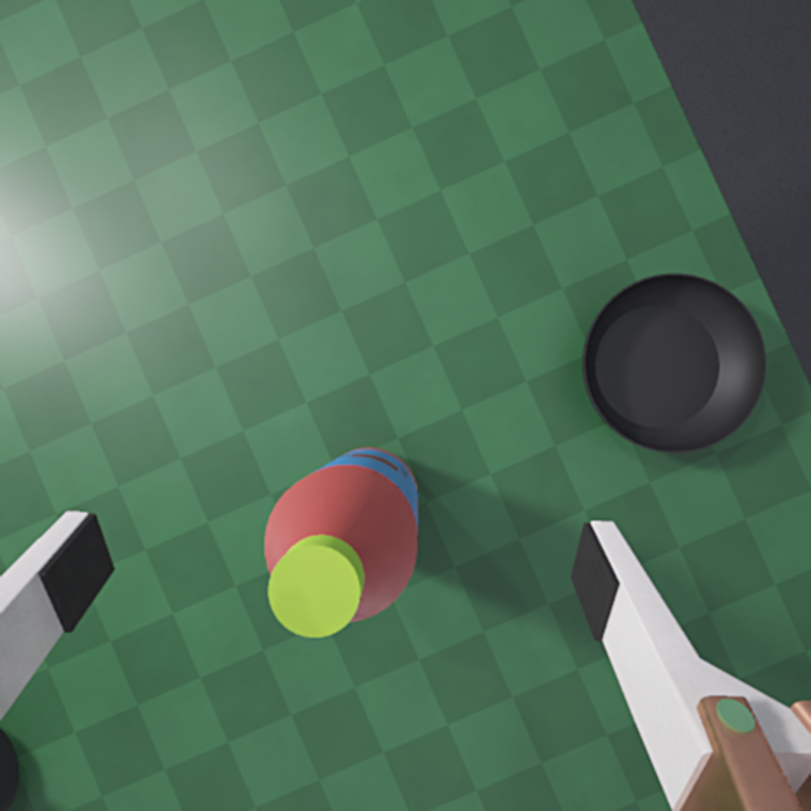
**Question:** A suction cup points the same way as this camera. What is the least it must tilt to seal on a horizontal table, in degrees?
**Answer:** 2

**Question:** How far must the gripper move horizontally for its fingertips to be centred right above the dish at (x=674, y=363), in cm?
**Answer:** 19

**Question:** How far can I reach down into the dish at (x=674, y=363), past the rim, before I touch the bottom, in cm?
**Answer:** 2

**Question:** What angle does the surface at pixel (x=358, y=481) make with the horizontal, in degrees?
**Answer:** 61

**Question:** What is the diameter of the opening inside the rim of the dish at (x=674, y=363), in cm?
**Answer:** 11

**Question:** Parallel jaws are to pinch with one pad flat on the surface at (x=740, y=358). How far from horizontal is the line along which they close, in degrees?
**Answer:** 38

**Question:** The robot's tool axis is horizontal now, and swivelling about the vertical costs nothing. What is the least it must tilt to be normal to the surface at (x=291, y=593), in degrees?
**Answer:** 90

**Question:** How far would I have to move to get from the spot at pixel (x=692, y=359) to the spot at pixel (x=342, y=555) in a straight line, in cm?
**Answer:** 28

